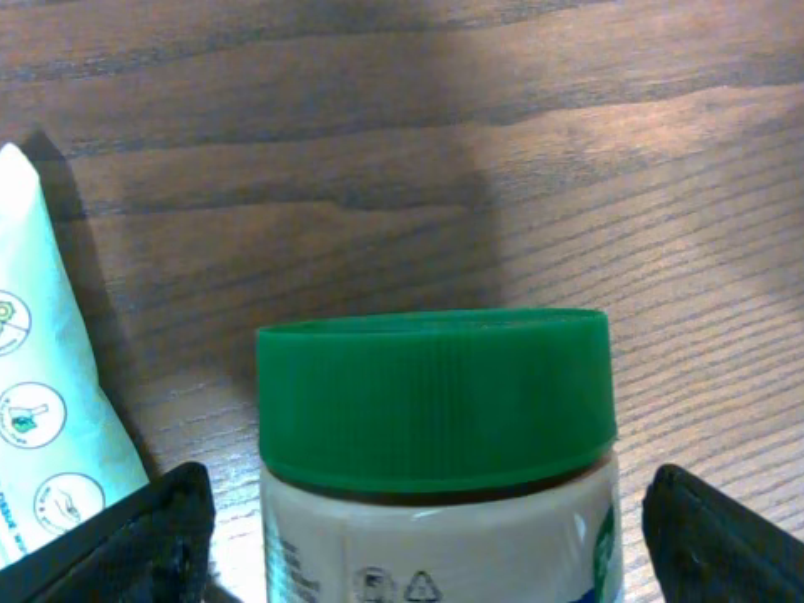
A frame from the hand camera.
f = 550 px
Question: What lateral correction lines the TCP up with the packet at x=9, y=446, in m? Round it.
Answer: left 0.08

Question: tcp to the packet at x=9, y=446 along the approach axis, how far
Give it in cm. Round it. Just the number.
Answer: 1

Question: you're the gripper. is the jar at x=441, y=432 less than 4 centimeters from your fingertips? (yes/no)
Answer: yes

